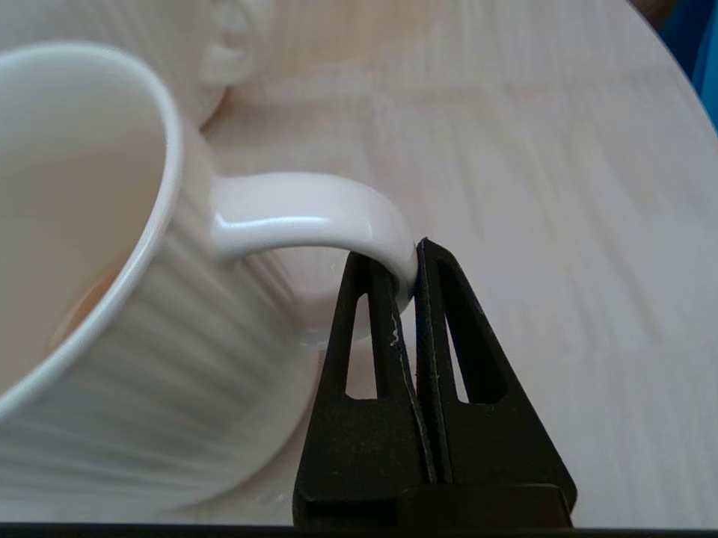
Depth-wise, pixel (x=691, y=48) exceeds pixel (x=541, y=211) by 25.0 centimeters.
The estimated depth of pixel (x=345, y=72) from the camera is 22.6 centimeters.
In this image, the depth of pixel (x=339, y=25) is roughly 24.0 centimeters.
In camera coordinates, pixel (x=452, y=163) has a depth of 20.0 centimeters.
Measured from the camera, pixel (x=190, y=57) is 18.6 centimeters away.
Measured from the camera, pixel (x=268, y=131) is 21.4 centimeters away.
